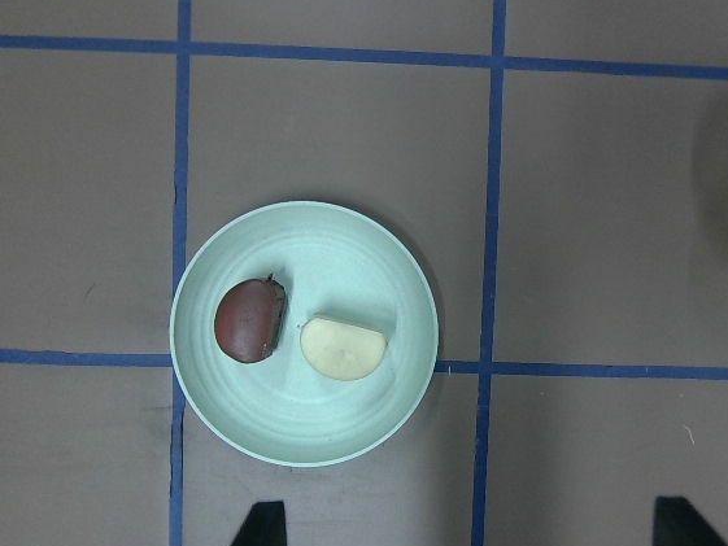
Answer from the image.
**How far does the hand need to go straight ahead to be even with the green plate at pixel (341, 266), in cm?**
31.4 centimetres

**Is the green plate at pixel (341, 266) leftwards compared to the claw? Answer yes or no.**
yes

